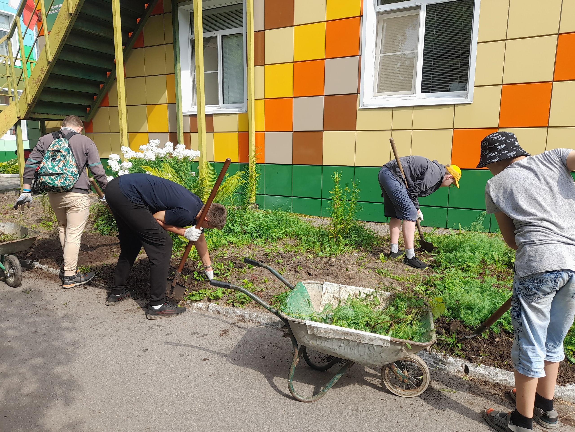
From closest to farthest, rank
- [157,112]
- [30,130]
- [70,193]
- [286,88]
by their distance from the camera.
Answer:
[70,193], [286,88], [157,112], [30,130]

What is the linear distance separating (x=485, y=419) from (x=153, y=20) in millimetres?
9144

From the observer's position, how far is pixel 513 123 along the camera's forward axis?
5.61 m

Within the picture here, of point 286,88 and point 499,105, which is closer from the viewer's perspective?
point 499,105

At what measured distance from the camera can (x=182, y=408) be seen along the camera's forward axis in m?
2.56

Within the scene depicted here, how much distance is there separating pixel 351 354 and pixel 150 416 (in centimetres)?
136

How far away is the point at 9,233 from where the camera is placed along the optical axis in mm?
5098

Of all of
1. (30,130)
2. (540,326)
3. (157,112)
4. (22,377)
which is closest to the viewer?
(540,326)

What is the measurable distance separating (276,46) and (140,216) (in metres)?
4.88

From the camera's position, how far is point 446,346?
316 cm

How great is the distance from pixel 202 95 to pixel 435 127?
4138 mm

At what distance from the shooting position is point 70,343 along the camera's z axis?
336 centimetres

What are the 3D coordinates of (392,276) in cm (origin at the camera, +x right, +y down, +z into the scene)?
(122, 71, 446)

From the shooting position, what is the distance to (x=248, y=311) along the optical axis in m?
3.85

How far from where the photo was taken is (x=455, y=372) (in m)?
2.97

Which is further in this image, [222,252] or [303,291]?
[222,252]

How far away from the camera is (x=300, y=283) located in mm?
3102

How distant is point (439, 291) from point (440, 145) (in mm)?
3003

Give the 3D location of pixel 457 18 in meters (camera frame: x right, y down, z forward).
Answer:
(2.64, -3.07, 5.96)

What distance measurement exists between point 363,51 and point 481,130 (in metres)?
2.28

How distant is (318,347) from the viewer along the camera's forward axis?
2.56 meters

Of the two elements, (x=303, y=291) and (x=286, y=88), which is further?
(x=286, y=88)

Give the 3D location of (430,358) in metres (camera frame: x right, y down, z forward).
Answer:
(1.14, 1.13, 3.07)
